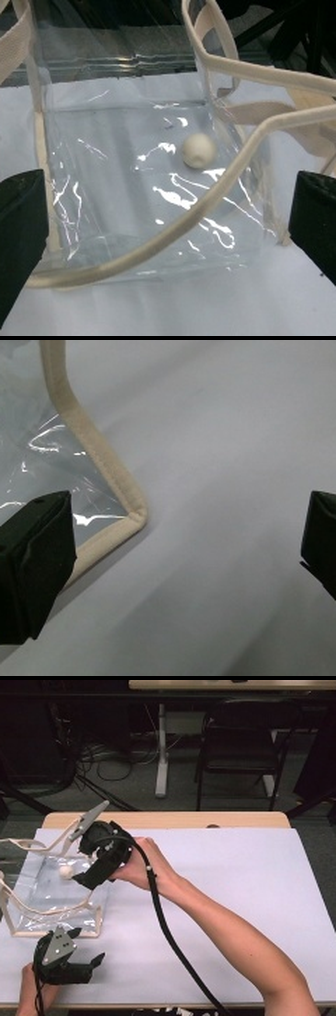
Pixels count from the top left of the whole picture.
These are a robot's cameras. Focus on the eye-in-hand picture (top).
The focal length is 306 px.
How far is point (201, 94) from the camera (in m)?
0.41
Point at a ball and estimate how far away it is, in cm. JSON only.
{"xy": [198, 150], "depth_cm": 37.0}
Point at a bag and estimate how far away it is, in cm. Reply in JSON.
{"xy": [128, 203], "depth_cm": 32.7}
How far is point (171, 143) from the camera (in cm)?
37.1
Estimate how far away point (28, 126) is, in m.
0.35
